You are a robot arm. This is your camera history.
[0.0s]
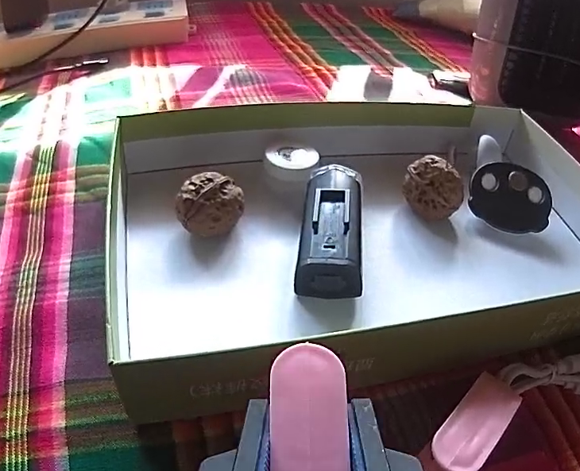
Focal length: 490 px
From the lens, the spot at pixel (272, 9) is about 0.509 metres away.
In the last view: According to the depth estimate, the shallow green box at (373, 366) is 0.154 metres from the camera.
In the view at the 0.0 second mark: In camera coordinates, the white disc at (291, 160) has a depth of 0.234 metres.
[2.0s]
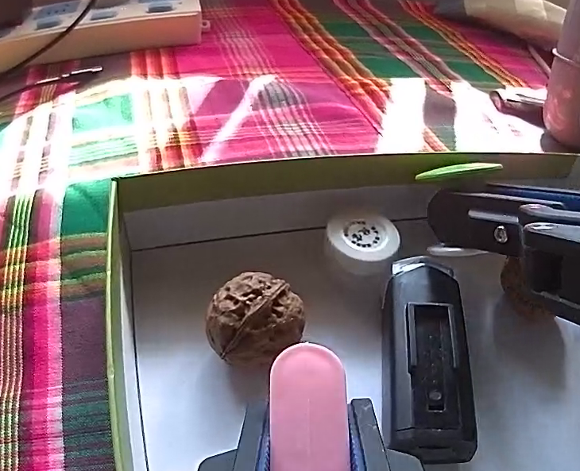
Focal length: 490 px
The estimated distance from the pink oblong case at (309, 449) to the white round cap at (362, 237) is 0.087 metres.
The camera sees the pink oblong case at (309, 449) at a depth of 0.099 metres.
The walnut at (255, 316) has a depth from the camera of 0.136 metres.
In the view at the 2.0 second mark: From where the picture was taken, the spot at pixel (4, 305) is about 0.158 metres away.
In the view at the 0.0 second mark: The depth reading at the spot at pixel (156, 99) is 0.311 metres.
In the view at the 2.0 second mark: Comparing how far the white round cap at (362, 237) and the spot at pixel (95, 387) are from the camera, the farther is the white round cap at (362, 237).
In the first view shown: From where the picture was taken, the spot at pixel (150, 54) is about 0.380 metres away.
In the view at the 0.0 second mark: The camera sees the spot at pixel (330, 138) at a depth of 0.264 metres.
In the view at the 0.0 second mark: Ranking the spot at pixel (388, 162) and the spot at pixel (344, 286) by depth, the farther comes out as the spot at pixel (388, 162).
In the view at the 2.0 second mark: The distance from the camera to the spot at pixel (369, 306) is 0.170 metres.
